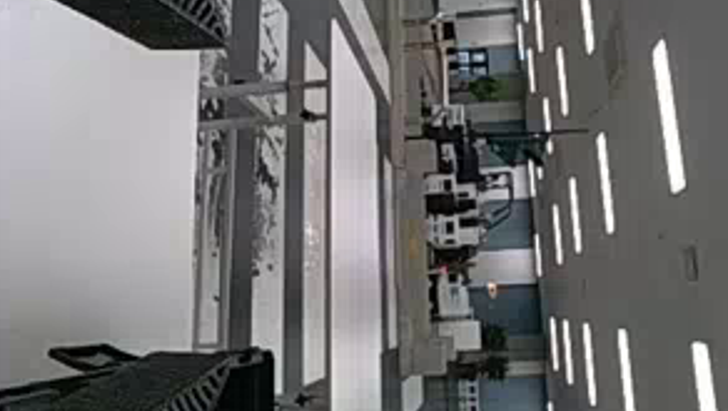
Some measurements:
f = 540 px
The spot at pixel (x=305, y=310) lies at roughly 134.1 inches from the camera.
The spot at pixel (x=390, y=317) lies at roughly 237.8 inches from the camera.
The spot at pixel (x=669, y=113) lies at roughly 162.1 inches from the camera.
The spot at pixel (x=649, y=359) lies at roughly 194.9 inches from the camera.
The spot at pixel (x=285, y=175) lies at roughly 126.9 inches from the camera.
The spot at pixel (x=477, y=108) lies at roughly 334.1 inches from the camera.
